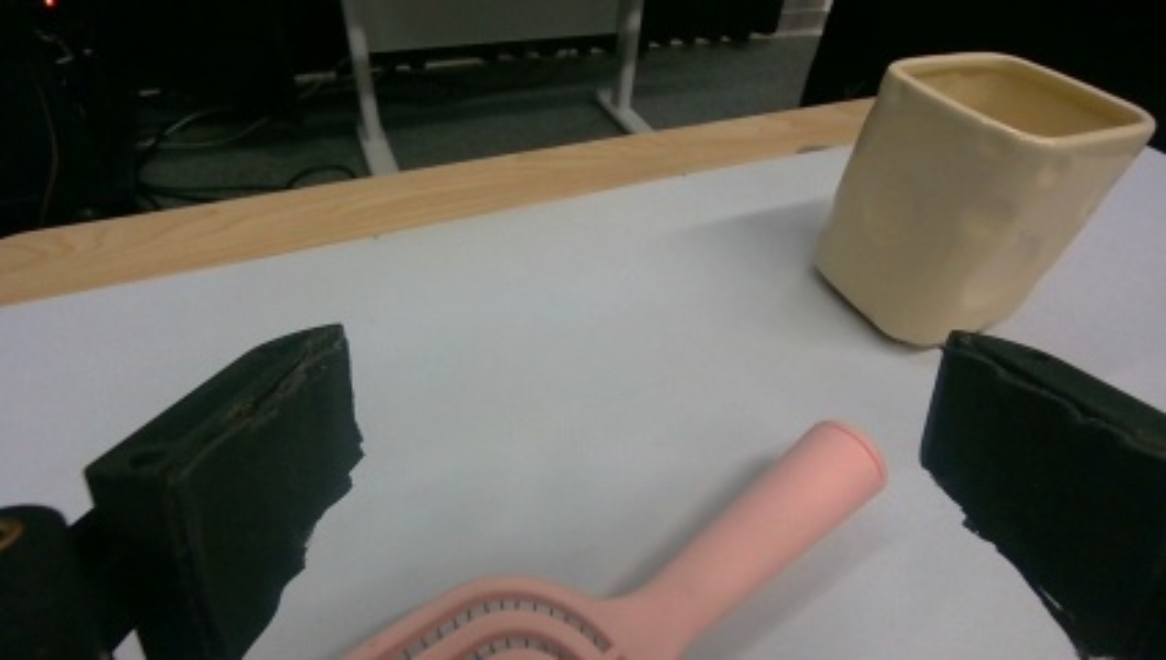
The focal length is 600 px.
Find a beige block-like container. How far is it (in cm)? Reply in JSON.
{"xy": [996, 147], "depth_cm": 21.8}
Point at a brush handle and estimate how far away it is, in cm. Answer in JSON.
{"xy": [829, 474], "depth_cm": 19.4}
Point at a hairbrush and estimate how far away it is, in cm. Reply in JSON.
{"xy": [507, 617], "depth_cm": 15.6}
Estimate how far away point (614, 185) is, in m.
0.41
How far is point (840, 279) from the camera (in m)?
0.30
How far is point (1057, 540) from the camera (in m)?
0.07
